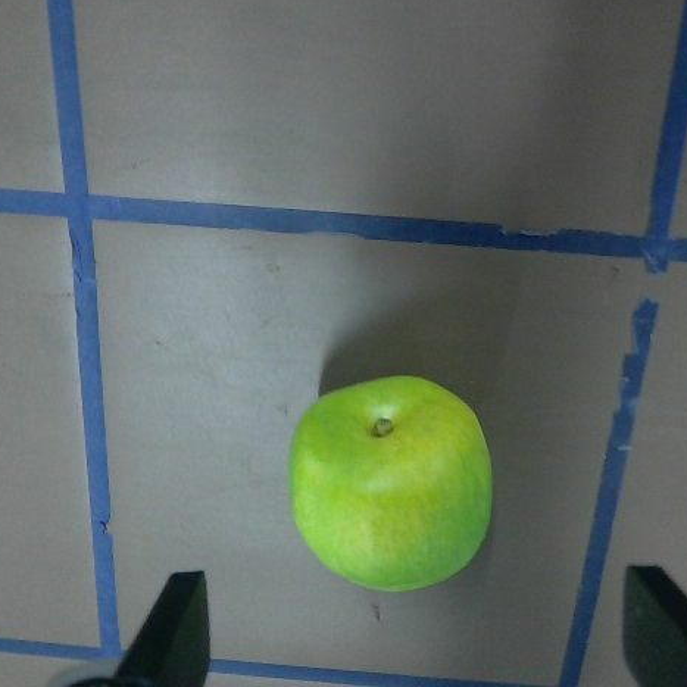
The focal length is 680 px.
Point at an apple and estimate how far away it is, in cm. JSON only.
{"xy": [389, 452], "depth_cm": 24.1}
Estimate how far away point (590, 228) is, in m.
0.274
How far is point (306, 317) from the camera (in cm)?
29.3
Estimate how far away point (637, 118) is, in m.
0.260
